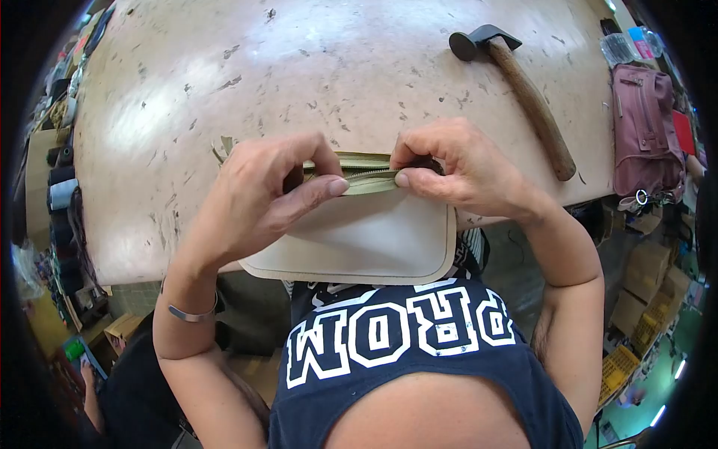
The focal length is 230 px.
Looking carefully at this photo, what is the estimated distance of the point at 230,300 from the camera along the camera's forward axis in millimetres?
985

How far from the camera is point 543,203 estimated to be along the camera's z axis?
13.4 centimetres

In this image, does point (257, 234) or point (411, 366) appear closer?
point (257, 234)

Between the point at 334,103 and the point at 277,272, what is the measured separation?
179mm

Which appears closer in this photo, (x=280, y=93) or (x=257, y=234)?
(x=257, y=234)

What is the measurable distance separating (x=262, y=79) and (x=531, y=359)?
0.384 metres

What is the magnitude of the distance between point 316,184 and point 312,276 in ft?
0.404

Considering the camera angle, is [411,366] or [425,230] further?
[425,230]

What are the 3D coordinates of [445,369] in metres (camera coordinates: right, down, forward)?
(0.065, 0.112, 0.148)

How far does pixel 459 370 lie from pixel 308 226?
0.173 m

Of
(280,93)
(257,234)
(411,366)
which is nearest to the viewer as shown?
(257,234)

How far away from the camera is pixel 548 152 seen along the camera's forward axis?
19.0 centimetres

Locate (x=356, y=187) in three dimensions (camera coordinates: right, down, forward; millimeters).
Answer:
(-5, -29, 164)

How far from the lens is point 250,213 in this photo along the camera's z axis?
113mm

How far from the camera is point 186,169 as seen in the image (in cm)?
20.4

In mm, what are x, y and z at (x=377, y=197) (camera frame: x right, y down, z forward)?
(11, -23, 181)

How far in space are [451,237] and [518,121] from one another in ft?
0.513

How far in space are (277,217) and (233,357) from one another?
147.2cm

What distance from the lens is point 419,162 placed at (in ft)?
0.560

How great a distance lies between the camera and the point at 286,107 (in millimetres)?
193

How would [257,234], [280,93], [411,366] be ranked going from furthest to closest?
[280,93]
[411,366]
[257,234]

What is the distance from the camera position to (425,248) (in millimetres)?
206

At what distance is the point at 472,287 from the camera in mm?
203
